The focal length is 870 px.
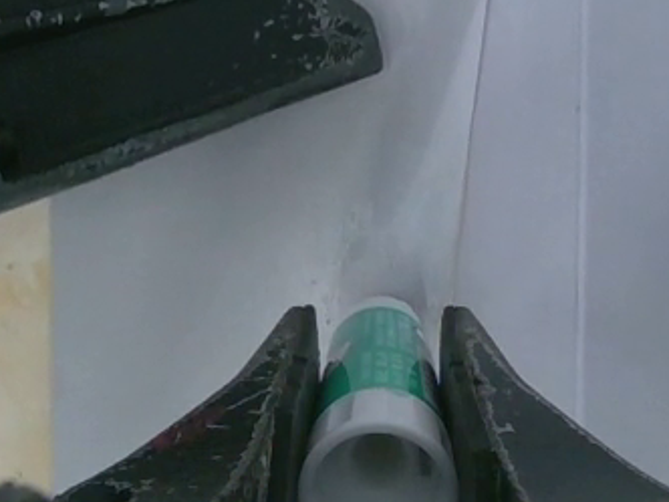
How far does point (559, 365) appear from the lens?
176mm

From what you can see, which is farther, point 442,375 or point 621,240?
point 621,240

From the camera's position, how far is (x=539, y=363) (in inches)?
6.94

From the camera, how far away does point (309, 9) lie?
16.1cm

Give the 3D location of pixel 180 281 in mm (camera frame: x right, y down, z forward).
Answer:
(-32, 6, 185)

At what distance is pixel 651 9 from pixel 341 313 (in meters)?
0.089

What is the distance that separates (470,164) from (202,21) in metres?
0.061

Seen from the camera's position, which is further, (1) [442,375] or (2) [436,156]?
(2) [436,156]

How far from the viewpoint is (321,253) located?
181 millimetres

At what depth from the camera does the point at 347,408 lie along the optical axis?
113 mm

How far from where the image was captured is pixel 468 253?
0.580ft

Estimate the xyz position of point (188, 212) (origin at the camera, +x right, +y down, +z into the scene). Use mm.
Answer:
(-30, -8, 184)

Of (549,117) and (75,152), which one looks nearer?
(75,152)

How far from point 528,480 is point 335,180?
0.109 metres

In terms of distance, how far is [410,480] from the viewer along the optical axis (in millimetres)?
112

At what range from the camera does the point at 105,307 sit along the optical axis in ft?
0.617

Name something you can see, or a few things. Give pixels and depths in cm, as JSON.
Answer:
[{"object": "grey envelope", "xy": [220, 184], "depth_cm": 18.3}]
